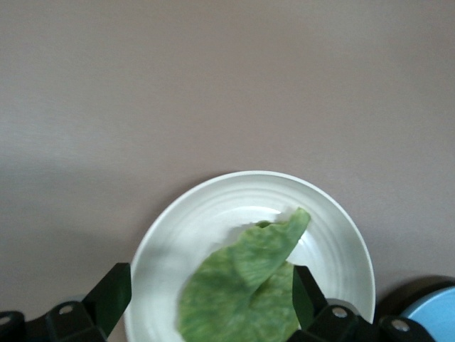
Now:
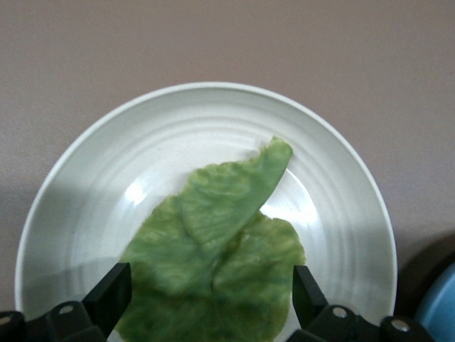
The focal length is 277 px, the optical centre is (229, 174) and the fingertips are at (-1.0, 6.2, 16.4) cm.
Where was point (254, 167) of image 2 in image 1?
[283, 229]
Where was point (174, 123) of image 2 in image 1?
[228, 192]
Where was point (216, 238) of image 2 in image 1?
[256, 279]
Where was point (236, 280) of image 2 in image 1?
[264, 306]
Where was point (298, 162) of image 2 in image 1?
[313, 223]
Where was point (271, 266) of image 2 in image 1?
[289, 297]
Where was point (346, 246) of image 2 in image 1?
[341, 285]
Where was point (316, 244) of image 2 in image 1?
[321, 281]
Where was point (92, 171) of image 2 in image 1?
[171, 224]
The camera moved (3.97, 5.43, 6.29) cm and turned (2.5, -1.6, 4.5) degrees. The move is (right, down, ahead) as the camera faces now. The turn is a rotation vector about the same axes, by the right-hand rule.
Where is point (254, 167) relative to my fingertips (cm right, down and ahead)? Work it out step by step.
Match in image 1: (283, 229)
Lens distortion: small
Without the rotation = (283, 229) rotated by (-2.5, 1.6, -4.5) degrees = (296, 237)
Disparity in y = 237 − 167 = 70 px
Pixels from centre = 237 − 174 = 63 px
Depth = (focal length × move down − pixels from centre × move ahead) / disparity = (277 × 5.43 − 63 × 6.29) / 70 = (1504.11 − 396.27) / 70 = 1107.84 / 70 = 15.8 cm
Right of the camera = (x − centre x) × depth / focal length = (254 − 229) × 15.8 / 277 = 1.4 cm
Down from the camera = (y − centre y) × depth / focal length = (167 − 174) × 15.8 / 277 = -0.4 cm
From the fingertips = (right, down, depth) − fingertips = (1.4, -0.4, 15.8) − (-1.0, 6.2, 16.4) = (2.4, -6.6, -0.6) cm
Would the fingertips close on that exact spot? no
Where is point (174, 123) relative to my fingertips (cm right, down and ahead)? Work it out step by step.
Match in image 1: (228, 192)
Lens distortion: small
Without the rotation = (228, 192) rotated by (-2.5, 1.6, -4.5) degrees = (238, 204)
Disparity in y = 204 − 123 = 81 px
Pixels from centre = 204 − 174 = 30 px
Depth = (focal length × move down − pixels from centre × move ahead) / disparity = (277 × 5.43 − 30 × 6.29) / 81 = (1504.11 − 188.7) / 81 = 1315.41 / 81 = 16.2 cm
Right of the camera = (x − centre x) × depth / focal length = (174 − 229) × 16.2 / 277 = -3.2 cm
Down from the camera = (y − centre y) × depth / focal length = (123 − 174) × 16.2 / 277 = -3.0 cm
From the fingertips = (right, down, depth) − fingertips = (-3.2, -3.0, 16.2) − (-1.0, 6.2, 16.4) = (-2.2, -9.2, -0.2) cm
Would the fingertips close on that exact spot? no
